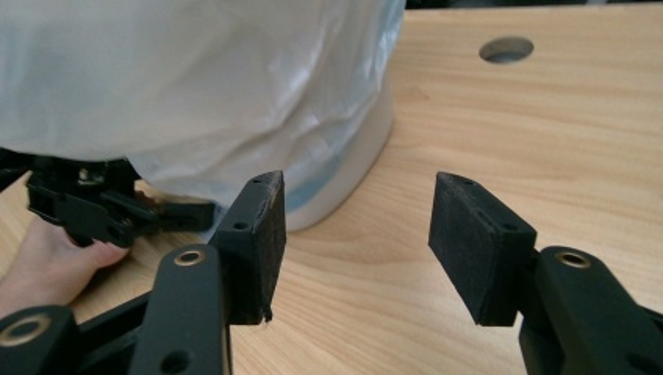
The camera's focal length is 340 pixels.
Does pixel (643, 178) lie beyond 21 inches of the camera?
no

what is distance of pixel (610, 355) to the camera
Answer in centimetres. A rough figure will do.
roughly 5 centimetres

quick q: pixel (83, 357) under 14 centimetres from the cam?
yes

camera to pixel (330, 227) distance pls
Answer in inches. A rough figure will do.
roughly 11 inches

